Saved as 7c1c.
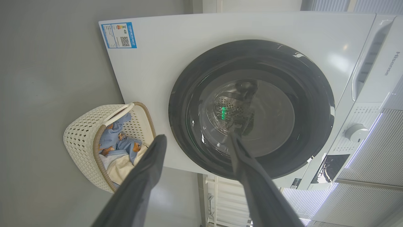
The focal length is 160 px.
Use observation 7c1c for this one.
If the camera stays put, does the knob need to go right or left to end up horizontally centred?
left

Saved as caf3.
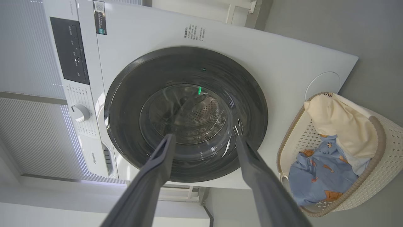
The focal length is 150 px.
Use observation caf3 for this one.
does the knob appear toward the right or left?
left

